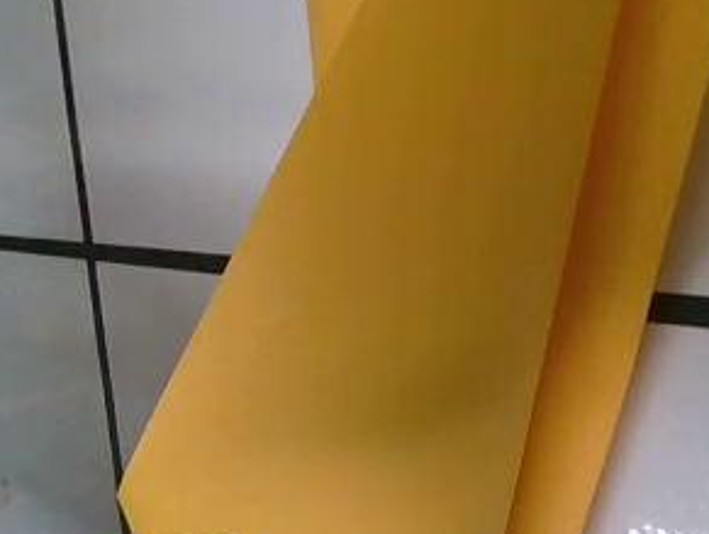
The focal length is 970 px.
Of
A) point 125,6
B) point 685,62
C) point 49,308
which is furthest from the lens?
point 49,308

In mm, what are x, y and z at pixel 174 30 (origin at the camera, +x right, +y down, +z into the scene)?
(-32, -43, 178)

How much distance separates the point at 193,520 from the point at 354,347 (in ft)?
0.109

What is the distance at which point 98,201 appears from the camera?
0.683ft

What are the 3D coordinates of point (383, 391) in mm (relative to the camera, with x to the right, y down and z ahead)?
(4, 14, 114)

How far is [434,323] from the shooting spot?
11.0 cm

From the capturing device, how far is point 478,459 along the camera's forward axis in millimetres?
117

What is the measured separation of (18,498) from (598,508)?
18.5 centimetres

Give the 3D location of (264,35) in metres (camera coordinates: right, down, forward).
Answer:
(-0.015, -0.038, 0.160)

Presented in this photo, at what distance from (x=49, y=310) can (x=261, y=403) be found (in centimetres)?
13.0

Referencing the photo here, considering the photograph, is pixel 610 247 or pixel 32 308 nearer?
pixel 610 247

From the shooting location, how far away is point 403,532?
120 mm

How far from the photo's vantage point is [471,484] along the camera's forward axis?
11.8 cm

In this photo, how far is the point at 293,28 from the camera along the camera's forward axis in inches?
6.07

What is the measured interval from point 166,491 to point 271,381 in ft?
0.073

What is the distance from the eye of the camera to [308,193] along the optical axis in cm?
10.7

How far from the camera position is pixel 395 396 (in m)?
0.114

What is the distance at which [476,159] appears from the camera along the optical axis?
0.105 meters

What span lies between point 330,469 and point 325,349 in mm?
16

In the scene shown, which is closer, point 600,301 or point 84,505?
point 600,301

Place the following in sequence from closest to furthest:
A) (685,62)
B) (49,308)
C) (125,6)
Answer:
(685,62) < (125,6) < (49,308)

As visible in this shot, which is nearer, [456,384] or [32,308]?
[456,384]

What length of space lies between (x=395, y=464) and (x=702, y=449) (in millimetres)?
37
